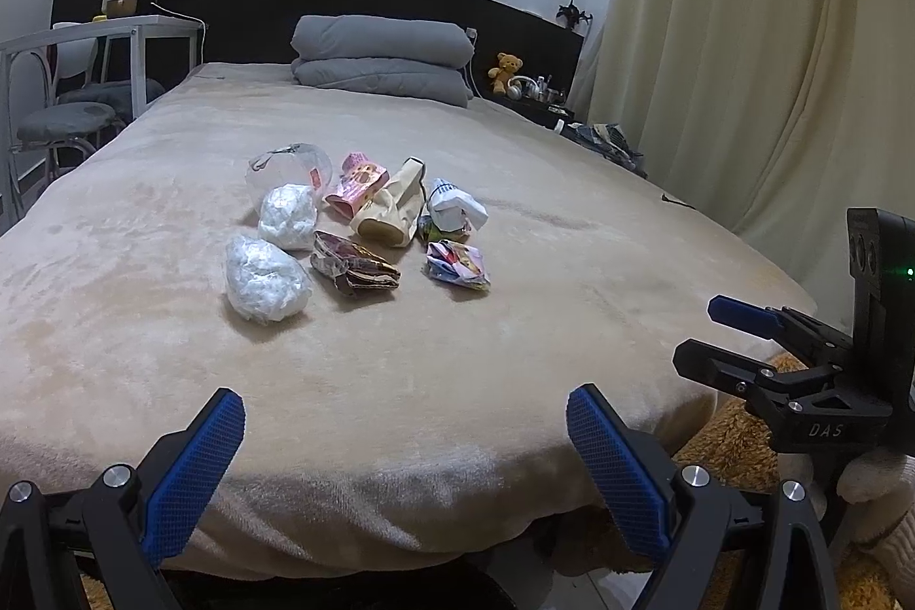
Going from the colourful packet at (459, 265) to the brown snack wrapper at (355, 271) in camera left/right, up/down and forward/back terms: 7.8 cm left, 0.7 cm down and 5.2 cm back.
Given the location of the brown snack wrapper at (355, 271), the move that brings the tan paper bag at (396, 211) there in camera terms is 2.7 cm left, 5.4 cm down and 6.8 cm back.
